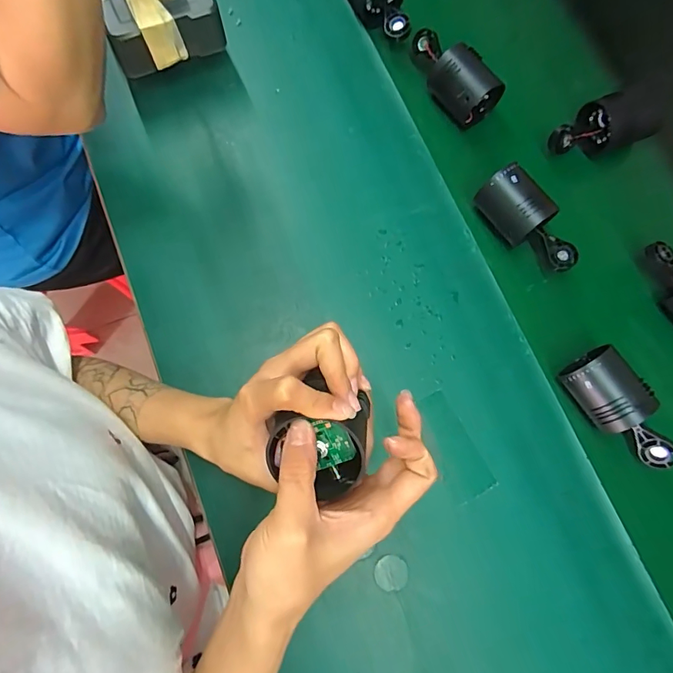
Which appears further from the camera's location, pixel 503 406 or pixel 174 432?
pixel 503 406

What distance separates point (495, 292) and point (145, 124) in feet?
1.36

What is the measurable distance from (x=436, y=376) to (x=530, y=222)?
0.18 metres

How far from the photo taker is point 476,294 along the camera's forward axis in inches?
17.85

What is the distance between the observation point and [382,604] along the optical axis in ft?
1.26

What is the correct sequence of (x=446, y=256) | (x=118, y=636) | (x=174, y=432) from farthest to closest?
(x=446, y=256) > (x=174, y=432) > (x=118, y=636)

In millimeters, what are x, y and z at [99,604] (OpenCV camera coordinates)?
(-125, 141, 235)

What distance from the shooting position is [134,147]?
0.49 m

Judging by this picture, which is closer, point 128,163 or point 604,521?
point 604,521

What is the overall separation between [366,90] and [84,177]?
398 millimetres

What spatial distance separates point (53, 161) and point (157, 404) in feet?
1.36

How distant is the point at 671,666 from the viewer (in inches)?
14.80

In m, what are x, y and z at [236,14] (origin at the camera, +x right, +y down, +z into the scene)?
(-0.119, -0.385, 0.531)

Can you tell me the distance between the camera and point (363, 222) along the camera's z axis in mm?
473

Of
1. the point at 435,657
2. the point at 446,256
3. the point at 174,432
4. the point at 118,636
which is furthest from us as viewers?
the point at 446,256

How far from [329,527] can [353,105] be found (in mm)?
452

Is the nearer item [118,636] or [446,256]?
[118,636]

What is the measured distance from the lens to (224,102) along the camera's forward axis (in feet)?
1.65

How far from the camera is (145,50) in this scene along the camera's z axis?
0.45 meters

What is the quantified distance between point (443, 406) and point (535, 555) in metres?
0.15

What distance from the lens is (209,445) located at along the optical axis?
0.985ft

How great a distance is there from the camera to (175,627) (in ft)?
0.93

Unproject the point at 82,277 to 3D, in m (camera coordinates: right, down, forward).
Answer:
(-0.387, -0.090, 0.678)
